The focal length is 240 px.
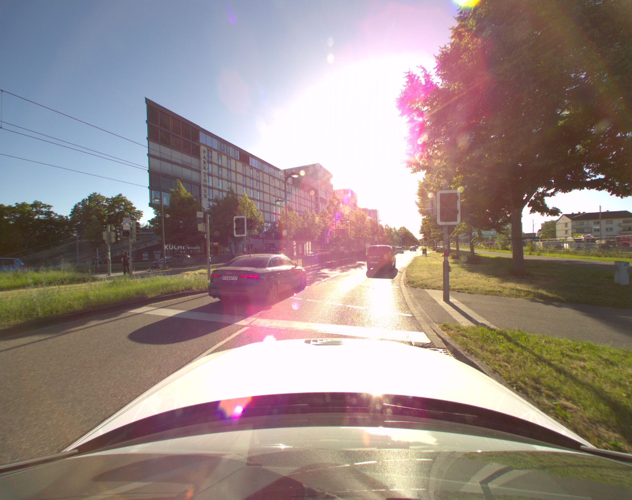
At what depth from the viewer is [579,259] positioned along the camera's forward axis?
20964 mm

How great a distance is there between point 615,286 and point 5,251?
80060mm

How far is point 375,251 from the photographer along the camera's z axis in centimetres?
1600

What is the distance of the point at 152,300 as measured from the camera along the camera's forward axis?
6.73m

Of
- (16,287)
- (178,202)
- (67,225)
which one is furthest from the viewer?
(67,225)

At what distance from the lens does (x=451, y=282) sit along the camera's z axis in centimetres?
979

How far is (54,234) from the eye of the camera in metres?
52.7

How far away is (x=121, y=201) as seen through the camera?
206 ft

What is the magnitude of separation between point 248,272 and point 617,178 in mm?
11129

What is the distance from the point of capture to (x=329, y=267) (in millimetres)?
19240

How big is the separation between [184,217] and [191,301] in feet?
112

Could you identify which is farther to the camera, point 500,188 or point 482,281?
point 500,188

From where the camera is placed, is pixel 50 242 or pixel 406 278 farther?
pixel 50 242

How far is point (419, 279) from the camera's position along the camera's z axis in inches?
420

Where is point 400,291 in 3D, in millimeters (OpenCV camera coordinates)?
(2886, 1522, 8506)

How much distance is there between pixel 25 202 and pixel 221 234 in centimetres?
4649

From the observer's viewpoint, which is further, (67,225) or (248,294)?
(67,225)

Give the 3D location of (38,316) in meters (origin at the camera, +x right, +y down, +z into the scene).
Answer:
(-5.67, 1.35, 4.75)

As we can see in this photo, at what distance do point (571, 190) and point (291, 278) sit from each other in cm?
1115

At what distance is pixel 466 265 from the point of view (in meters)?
17.3

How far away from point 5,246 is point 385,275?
239 feet

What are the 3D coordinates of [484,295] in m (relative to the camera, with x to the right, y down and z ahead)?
(5.18, 1.47, 7.45)

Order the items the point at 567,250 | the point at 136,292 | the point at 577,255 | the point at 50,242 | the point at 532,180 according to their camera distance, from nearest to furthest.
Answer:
1. the point at 136,292
2. the point at 532,180
3. the point at 577,255
4. the point at 567,250
5. the point at 50,242
